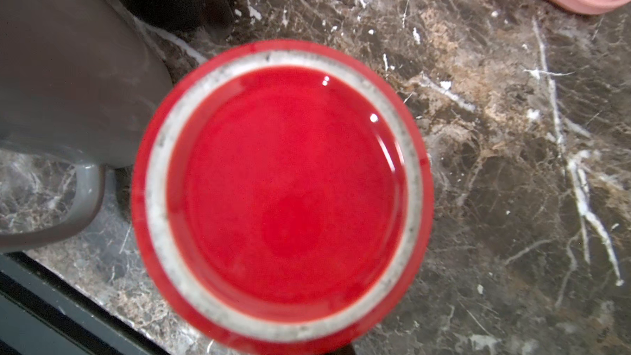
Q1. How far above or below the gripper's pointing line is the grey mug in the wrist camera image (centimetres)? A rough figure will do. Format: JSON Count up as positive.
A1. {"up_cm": 8}

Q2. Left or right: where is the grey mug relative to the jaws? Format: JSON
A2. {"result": "left"}

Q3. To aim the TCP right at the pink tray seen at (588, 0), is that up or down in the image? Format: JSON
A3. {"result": "up"}

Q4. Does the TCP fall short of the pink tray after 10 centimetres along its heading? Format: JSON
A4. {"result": true}

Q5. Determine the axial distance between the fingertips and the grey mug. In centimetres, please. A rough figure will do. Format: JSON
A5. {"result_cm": 4}

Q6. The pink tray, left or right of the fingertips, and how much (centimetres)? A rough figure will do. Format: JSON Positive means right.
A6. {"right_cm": 19}

